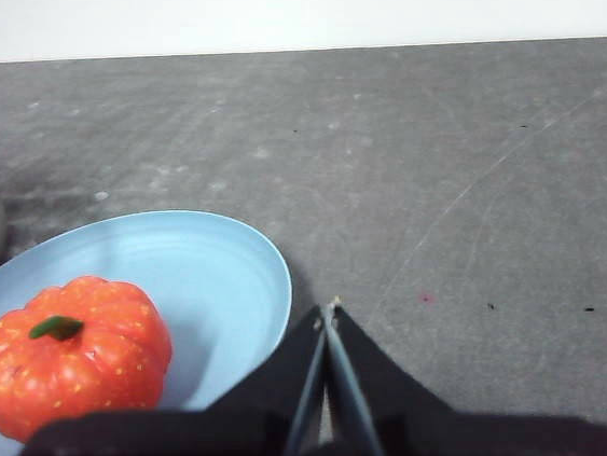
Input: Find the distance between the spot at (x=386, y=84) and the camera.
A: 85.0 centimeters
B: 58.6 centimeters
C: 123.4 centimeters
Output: B
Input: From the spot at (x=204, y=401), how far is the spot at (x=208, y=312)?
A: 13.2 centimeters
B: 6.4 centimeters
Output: B
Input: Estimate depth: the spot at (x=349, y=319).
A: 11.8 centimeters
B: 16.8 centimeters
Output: A
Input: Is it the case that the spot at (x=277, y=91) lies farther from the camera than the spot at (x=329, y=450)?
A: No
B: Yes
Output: B
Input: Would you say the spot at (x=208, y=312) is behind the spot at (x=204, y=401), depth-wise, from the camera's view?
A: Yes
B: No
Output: A
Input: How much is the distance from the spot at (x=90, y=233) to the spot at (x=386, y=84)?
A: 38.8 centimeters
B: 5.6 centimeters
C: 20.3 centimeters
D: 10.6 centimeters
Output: A
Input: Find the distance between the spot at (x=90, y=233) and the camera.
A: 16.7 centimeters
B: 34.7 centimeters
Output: B
